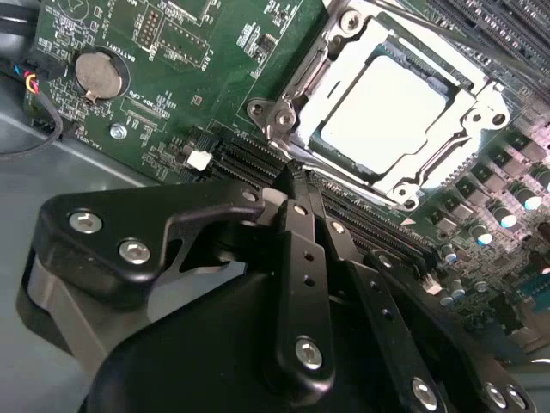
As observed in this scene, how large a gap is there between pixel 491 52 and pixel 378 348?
0.130 metres

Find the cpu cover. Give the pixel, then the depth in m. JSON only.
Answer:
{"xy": [468, 129], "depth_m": 0.150}

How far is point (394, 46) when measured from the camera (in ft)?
0.443

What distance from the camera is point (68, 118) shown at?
164mm

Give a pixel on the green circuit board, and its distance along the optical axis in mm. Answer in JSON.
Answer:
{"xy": [173, 77], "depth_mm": 150}

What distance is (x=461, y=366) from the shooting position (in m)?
0.083

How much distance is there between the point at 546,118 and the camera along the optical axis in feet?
0.496

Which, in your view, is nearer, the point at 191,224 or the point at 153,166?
the point at 191,224

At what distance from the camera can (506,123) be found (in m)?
0.152

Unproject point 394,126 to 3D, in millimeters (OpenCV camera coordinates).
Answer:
(53, -35, 149)

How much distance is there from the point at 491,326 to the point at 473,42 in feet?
0.591

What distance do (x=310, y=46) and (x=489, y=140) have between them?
0.095 m

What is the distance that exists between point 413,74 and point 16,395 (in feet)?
1.207

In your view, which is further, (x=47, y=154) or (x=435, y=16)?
(x=47, y=154)

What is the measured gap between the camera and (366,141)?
0.154 m

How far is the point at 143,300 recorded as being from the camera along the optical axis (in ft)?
0.231

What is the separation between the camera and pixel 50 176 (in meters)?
0.149

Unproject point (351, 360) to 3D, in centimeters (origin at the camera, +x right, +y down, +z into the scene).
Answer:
(1.7, 3.4, 7.4)

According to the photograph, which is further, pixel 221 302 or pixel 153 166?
pixel 153 166
